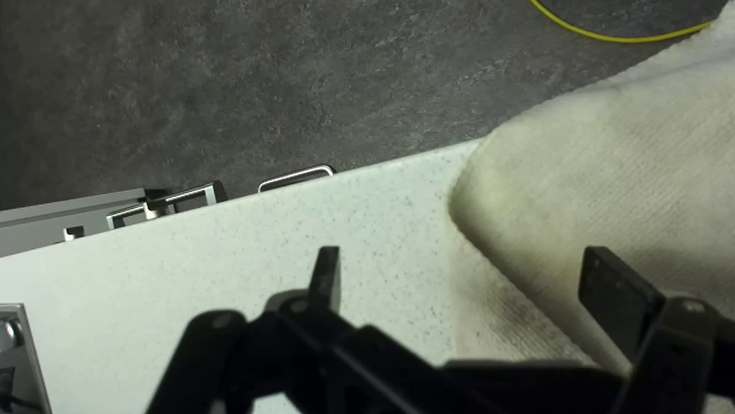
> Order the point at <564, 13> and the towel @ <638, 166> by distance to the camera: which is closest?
towel @ <638, 166>
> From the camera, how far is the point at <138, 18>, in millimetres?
2047
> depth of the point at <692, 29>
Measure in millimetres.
841
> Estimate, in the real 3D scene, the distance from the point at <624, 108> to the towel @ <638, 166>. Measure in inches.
0.9
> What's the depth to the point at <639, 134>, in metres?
0.163
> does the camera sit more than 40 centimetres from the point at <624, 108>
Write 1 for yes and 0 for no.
0
